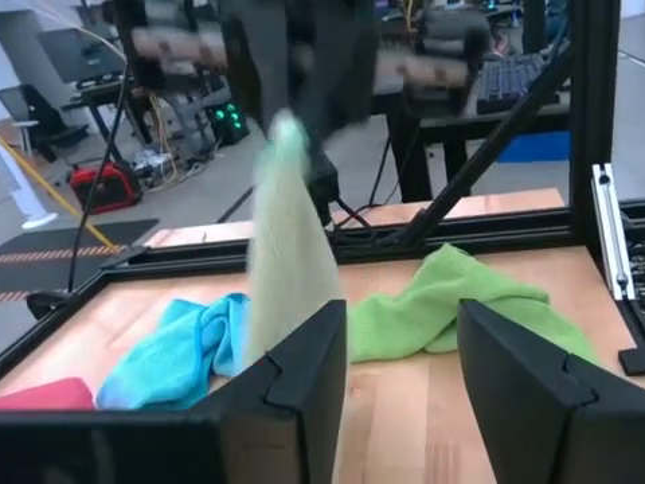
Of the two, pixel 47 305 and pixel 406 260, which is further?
pixel 47 305

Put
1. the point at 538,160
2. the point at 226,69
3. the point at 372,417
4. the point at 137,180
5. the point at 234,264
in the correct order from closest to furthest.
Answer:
the point at 226,69, the point at 372,417, the point at 234,264, the point at 538,160, the point at 137,180

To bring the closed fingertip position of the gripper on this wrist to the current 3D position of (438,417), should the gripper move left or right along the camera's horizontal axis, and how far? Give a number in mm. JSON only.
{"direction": "right", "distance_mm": 79}

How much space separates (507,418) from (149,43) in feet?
0.786

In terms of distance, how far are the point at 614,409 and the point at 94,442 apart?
60 mm

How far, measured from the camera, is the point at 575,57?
1.380ft

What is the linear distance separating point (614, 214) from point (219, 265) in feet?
1.755

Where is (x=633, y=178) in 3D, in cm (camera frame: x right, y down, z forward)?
(162.7, -33.5, 211.8)

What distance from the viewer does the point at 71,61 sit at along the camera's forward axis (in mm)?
3436

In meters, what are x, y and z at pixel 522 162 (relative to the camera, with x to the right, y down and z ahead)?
(1.238, -0.496, 2.588)

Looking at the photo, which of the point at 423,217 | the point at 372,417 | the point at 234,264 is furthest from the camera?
the point at 234,264

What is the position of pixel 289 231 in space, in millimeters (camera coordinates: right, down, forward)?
(-12, -4, 164)

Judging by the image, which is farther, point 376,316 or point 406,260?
point 406,260

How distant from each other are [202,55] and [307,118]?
8.4 centimetres

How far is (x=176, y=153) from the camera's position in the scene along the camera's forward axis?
13.754 ft

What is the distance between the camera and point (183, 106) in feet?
13.573

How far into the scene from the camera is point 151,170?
4.002 m

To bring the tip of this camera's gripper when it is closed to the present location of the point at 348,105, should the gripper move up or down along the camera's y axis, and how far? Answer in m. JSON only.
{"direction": "up", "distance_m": 0.087}

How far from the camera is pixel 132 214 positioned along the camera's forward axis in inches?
138.33

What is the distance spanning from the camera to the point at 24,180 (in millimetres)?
3995

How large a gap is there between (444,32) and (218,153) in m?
4.506

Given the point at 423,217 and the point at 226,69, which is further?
the point at 423,217

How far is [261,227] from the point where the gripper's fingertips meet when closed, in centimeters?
7.4

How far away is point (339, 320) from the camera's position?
0.092 m

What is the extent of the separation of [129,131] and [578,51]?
4604mm

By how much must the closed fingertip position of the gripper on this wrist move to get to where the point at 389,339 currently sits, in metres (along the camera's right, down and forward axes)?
(0.048, 0.079, 0.331)

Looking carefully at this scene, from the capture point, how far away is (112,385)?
1.489 ft
